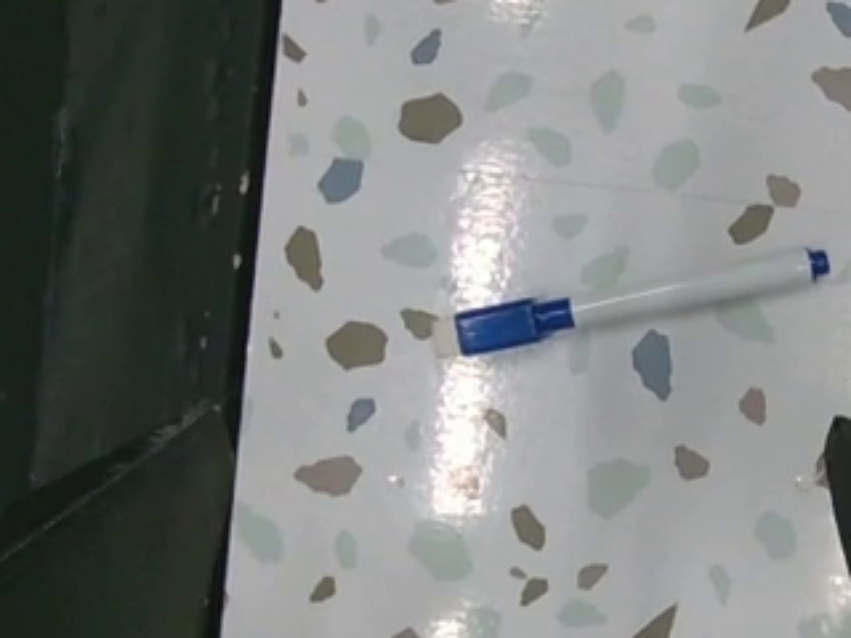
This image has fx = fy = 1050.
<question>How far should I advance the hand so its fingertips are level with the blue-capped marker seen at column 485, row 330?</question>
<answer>Around 10.4 cm</answer>
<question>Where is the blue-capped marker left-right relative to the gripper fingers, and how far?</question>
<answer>1.2 cm to the left</answer>
